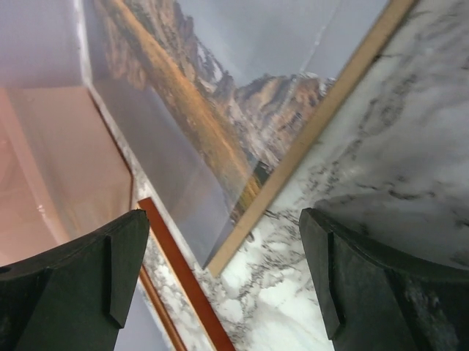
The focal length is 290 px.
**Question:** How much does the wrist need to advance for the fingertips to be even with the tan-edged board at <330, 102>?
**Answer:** 1.7 centimetres

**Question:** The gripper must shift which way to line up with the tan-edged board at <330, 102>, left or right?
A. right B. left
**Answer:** A. right

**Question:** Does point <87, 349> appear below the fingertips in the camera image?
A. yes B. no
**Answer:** A. yes

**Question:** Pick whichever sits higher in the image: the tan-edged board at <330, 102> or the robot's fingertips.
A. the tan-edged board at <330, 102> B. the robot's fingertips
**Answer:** A. the tan-edged board at <330, 102>

